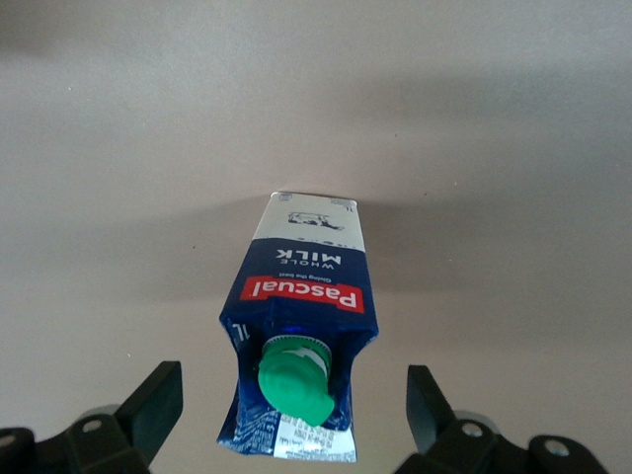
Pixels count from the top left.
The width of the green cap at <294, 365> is 1.1 inches.
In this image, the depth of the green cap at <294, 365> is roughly 6.2 inches.
